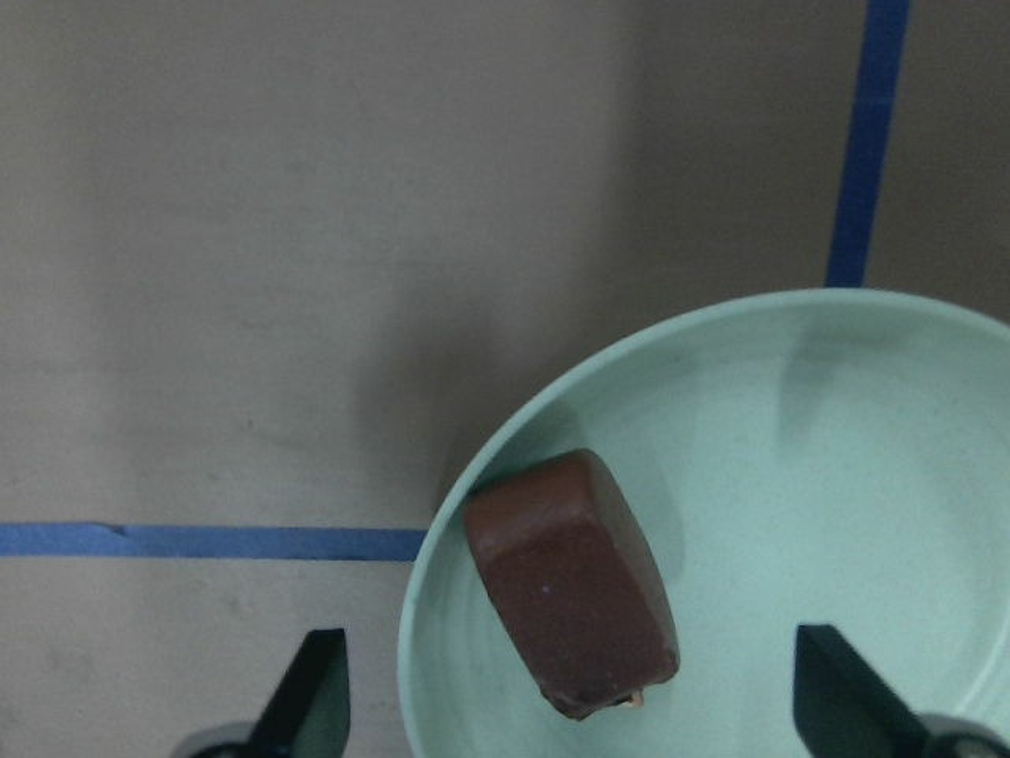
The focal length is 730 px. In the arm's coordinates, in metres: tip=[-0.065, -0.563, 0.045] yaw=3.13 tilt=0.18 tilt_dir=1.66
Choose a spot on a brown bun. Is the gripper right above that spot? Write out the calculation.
Brown bun: pixel (573, 583)
Where the gripper would land: (564, 637)
Gap right in the picture ≈ 0.002 m
Gap up in the picture ≈ 0.015 m
Picture right, in the arm's axes = (cos(yaw), sin(yaw)) = (cos(3.13), sin(3.13)) = (-1.000, 0.012)
Picture up, in the arm's axes = (-sin(yaw), cos(yaw)) = (-0.012, -1.000)
Move = gap right * picture right + gap up * picture up = 0.002 * (-1.000, 0.012) + 0.015 * (-0.012, -1.000) = (-0.002, -0.015) m
Target = tip + move = (-0.065, -0.563) + (-0.002, -0.015) = (-0.067, -0.578) m
Length of the move = sqrt((-0.002)^2 + (-0.015)^2) = 0.015 m
Lined up (within 0.02 m)? 0.015 < 0.02, so yes
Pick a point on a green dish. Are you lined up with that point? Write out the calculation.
Green dish: pixel (821, 476)
Where the gripper would land: (564, 637)
Gap right in the picture ≈ 0.073 m
Gap up in the picture ≈ 0.020 m
Picture right, in the arm's axes = (cos(yaw), sin(yaw)) = (cos(3.13), sin(3.13)) = (-1.000, 0.012)
Picture up, in the arm's axes = (-sin(yaw), cos(yaw)) = (-0.012, -1.000)
Move = gap right * picture right + gap up * picture up = 0.073 * (-1.000, 0.012) + 0.020 * (-0.012, -1.000) = (-0.073, -0.019) m
Target = tip + move = (-0.065, -0.563) + (-0.073, -0.019) = (-0.138, -0.582) m
Length of the move = sqrt((-0.073)^2 + (-0.019)^2) = 0.075 m
Lined up (within 0.02 m)? 0.075 >= 0.02, so no
